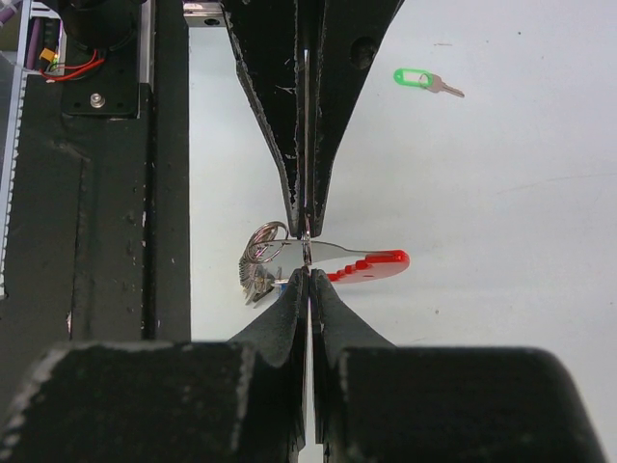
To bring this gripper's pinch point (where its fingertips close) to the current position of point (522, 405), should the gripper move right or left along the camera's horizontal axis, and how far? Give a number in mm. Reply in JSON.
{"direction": "right", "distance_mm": 19}

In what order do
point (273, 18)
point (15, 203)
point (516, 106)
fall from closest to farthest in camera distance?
point (273, 18), point (15, 203), point (516, 106)

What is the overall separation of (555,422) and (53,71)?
0.492 meters

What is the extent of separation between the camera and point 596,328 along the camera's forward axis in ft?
1.359

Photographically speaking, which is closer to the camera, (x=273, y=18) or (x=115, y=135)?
(x=273, y=18)

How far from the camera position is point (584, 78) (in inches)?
19.97

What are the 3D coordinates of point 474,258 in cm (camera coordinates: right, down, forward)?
(17.8, 2.8, 41.3)

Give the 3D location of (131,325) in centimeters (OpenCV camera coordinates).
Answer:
(-16.5, 8.4, 34.1)

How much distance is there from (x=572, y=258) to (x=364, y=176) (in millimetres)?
261

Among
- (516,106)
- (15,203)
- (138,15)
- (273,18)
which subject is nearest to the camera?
(273,18)

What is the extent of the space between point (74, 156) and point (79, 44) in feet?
0.394

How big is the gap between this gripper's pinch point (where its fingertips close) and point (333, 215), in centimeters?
25.4

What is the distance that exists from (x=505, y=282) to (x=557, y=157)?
18.5 cm

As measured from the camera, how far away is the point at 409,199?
1.374ft

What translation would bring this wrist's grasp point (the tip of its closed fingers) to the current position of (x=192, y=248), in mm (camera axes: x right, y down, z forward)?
(-117, -2, 220)

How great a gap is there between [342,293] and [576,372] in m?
0.267

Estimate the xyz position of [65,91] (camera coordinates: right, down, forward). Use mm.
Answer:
(-253, -146, 381)

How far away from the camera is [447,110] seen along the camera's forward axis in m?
0.458

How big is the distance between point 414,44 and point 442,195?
202mm

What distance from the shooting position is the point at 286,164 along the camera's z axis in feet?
0.437

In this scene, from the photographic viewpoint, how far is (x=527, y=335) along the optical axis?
15.74 inches

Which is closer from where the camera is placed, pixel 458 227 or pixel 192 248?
pixel 192 248

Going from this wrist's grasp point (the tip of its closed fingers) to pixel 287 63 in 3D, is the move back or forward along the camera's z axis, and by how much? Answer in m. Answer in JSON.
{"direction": "back", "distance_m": 0.041}

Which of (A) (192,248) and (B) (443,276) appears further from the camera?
(B) (443,276)

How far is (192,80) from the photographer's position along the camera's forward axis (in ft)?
1.358

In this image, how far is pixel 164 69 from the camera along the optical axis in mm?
418

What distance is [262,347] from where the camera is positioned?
75 mm
